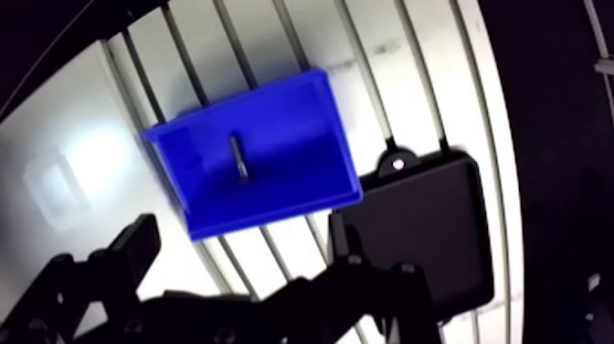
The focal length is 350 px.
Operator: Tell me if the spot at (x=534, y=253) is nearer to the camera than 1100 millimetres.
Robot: no
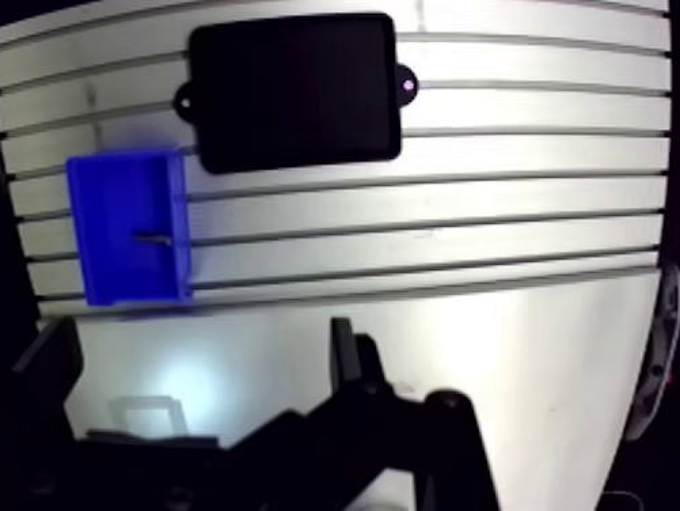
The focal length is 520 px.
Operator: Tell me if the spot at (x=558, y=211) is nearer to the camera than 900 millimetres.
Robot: yes
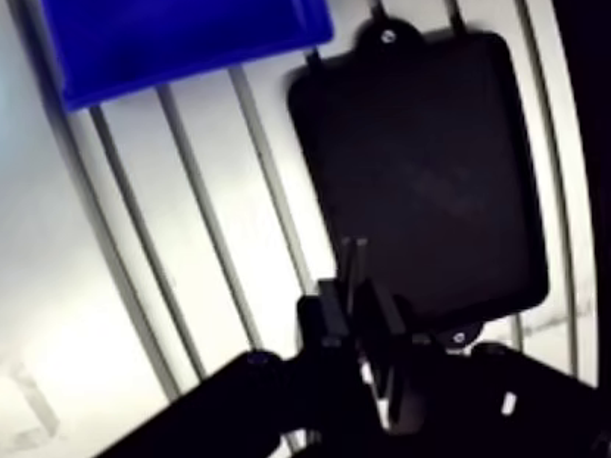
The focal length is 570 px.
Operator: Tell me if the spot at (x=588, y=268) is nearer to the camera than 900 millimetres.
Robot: yes
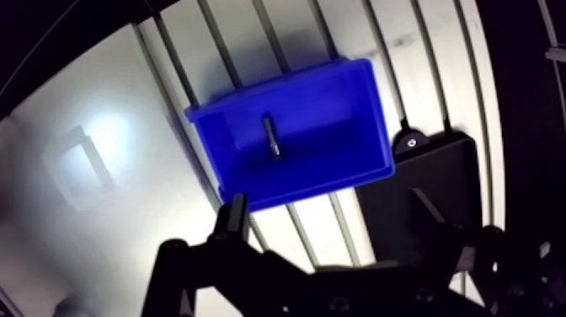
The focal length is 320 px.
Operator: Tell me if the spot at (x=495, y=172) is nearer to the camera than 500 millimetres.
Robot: yes
